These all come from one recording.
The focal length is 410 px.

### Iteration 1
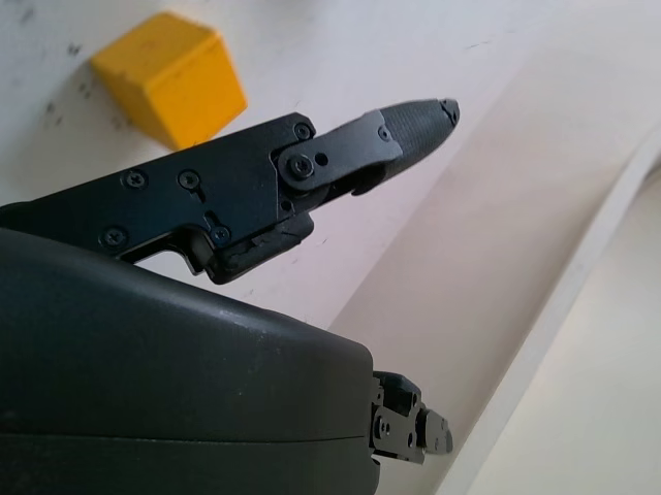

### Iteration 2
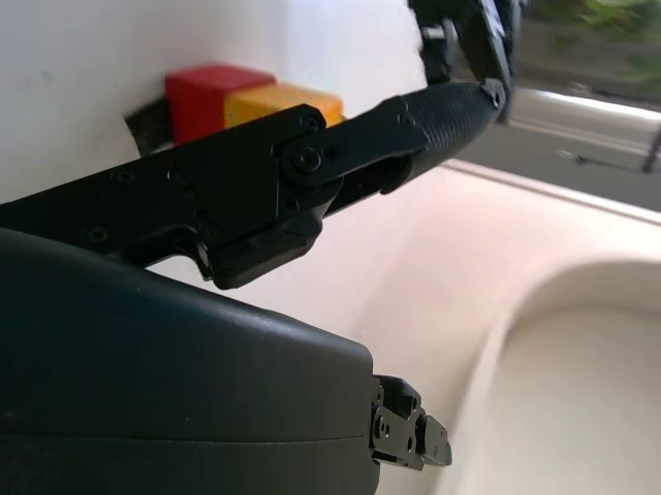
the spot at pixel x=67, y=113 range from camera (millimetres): 181
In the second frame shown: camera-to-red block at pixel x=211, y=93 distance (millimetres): 213
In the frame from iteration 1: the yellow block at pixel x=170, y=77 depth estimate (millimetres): 192
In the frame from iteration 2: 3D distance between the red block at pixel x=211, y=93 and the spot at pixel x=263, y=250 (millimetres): 161
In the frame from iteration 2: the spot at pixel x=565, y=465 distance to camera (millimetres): 648
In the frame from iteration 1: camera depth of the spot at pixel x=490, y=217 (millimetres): 722
